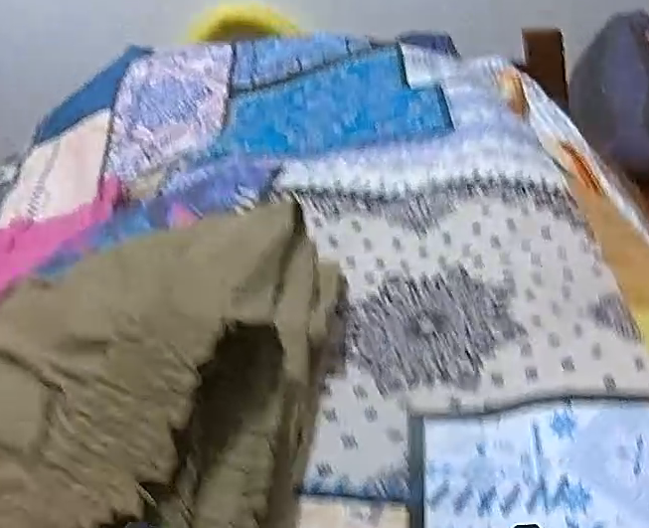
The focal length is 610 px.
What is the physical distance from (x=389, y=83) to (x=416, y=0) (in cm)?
104.0

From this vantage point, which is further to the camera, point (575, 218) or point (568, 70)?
point (568, 70)

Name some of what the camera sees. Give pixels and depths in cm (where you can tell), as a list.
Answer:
- pants (106, 404)
- dark cushion (630, 95): 136.8 cm

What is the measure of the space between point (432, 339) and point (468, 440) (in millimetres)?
72

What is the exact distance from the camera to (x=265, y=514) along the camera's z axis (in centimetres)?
20.9

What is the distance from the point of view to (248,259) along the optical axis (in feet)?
1.07

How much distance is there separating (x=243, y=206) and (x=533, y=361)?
0.24 metres

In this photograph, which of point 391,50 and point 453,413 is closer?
point 453,413

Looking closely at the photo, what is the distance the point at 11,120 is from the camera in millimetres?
1709

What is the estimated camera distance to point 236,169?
49.5 cm

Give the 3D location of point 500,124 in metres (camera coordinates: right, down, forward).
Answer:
(0.151, -0.126, 0.516)

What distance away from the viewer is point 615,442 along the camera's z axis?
0.23 meters

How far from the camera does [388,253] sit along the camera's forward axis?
1.292ft

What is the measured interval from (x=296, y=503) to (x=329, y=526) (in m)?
0.02

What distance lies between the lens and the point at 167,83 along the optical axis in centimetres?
83.3

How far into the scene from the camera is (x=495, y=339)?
301 mm

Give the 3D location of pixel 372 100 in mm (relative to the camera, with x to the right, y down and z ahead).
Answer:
(48, -169, 618)

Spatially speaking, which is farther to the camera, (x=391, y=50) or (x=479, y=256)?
(x=391, y=50)
